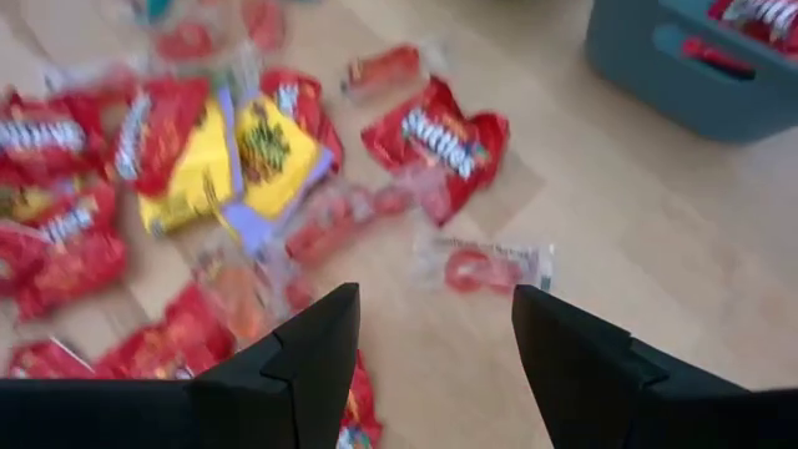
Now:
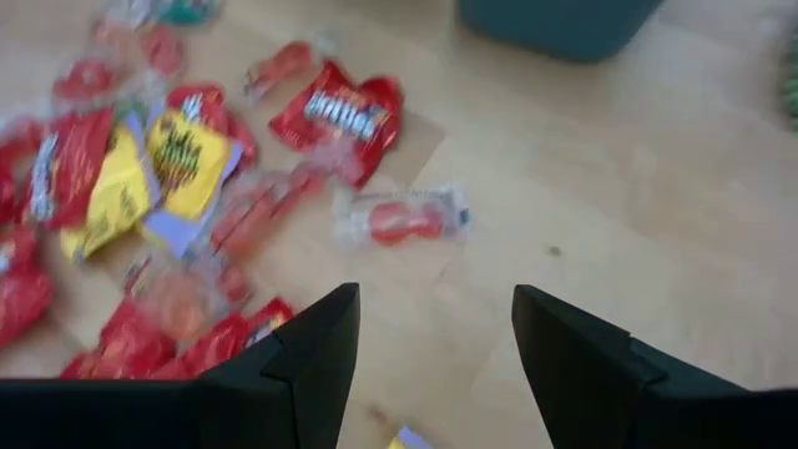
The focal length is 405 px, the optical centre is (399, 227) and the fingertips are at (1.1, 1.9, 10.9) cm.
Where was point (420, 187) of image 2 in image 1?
[506, 242]
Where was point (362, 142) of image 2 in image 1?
[456, 179]
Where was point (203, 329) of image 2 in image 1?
[262, 334]
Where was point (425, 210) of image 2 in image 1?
[506, 268]
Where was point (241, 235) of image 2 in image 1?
[316, 248]
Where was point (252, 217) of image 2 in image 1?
[329, 232]
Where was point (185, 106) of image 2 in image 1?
[279, 94]
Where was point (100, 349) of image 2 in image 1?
[162, 328]
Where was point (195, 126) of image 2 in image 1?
[286, 119]
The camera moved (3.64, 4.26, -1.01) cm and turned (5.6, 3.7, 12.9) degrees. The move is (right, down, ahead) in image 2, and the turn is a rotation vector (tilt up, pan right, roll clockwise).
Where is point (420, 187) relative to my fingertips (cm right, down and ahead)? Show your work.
Match in image 1: (506, 242)
Lens distortion: small
Corrected for the turn = (506, 242) rotated by (-5.6, -3.7, -12.9) degrees = (484, 260)
Shift in y = 260 - 187 = 73 px
Pixels from centre = 260 - 227 = 33 px
Depth = (focal length * move down - pixels from centre * move ahead) / shift = (405 * 4.26 - 33 * (-1.01)) / 73 = (1725.3 - (-33.33)) / 73 = 1758.63 / 73 = 24.1 cm
Right of the camera = (x - centre x) * depth / focal length = (420 - 399) * 24.1 / 405 = 1.2 cm
Down from the camera = (y - centre y) * depth / focal length = (187 - 227) * 24.1 / 405 = -2.4 cm
Offset = (right, down, depth) - fingertips = (1.2, -2.4, 24.1) - (1.1, 1.9, 10.9) = (0.1, -4.3, 13.2) cm
Would the fingertips close on that exact spot? no
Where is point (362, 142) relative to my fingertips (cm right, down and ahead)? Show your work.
Match in image 1: (456, 179)
Lens distortion: small
Corrected for the turn = (456, 179) rotated by (-5.6, -3.7, -12.9) degrees = (422, 210)
Shift in y = 210 - 142 = 68 px
Pixels from centre = 210 - 227 = -17 px
Depth = (focal length * move down - pixels from centre * move ahead) / shift = (405 * 4.26 - (-17) * (-1.01)) / 68 = (1725.3 - 17.17) / 68 = 1708.13 / 68 = 25.1 cm
Right of the camera = (x - centre x) * depth / focal length = (362 - 399) * 25.1 / 405 = -2.3 cm
Down from the camera = (y - centre y) * depth / focal length = (142 - 227) * 25.1 / 405 = -5.3 cm
Offset = (right, down, depth) - fingertips = (-2.3, -5.3, 25.1) - (1.1, 1.9, 10.9) = (-3.4, -7.2, 14.2) cm
Would the fingertips close on that exact spot? no
